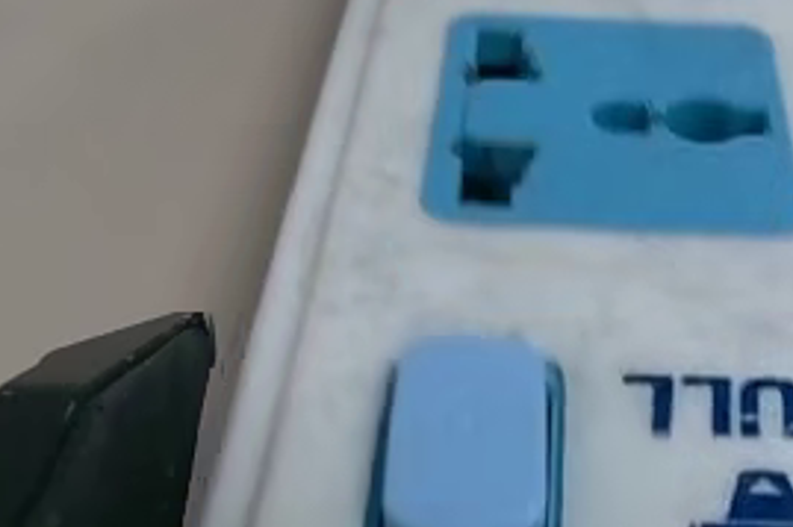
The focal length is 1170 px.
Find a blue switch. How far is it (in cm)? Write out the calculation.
Position in the image: (464, 507)
Endpoints: (381, 455), (557, 468)
Size in the image = sqrt((557 - 381)^2 + (468 - 455)^2) = 176 px
Real size: about 1.1 cm
Depth = focal length * real size / size in the image = 1170 * 1.1 / 176 = 7.3 cm
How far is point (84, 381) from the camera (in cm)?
8.0
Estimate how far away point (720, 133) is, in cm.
11.2
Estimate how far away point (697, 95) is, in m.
0.110
